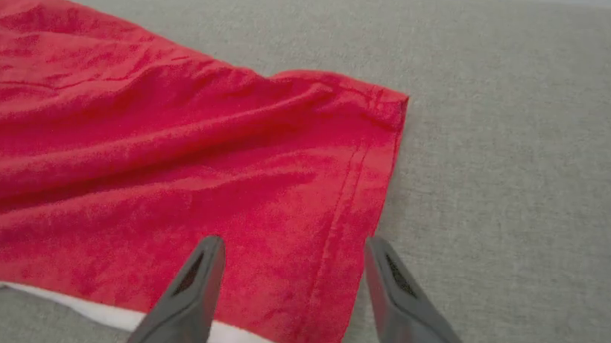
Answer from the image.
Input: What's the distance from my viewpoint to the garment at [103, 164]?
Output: about 19.3 cm
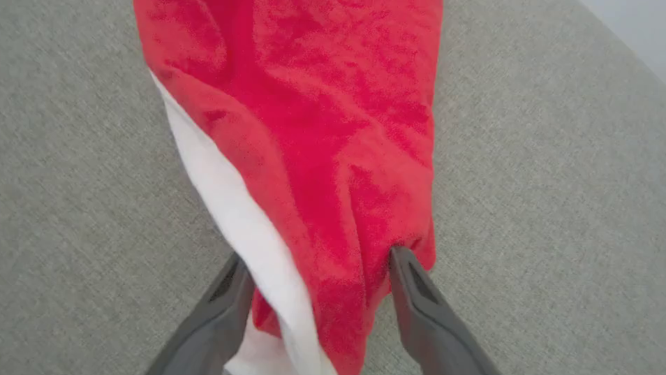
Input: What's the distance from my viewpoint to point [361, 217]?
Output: about 13.1 cm
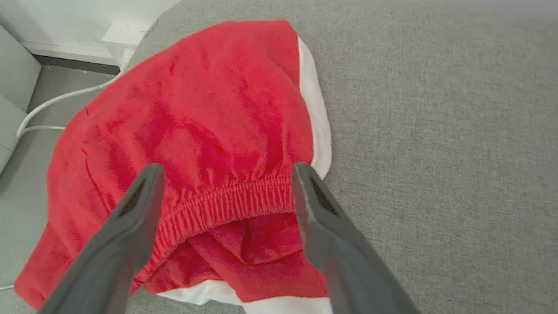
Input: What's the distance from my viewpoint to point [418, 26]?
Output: about 27.9 cm
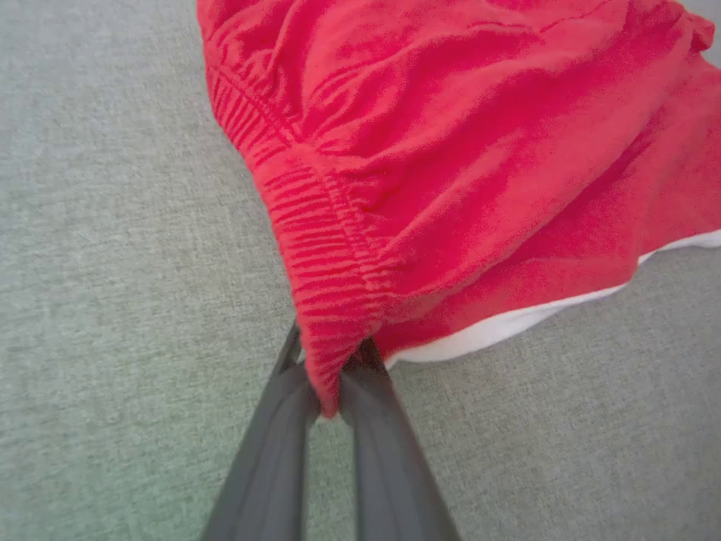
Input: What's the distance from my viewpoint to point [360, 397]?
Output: about 7.4 cm
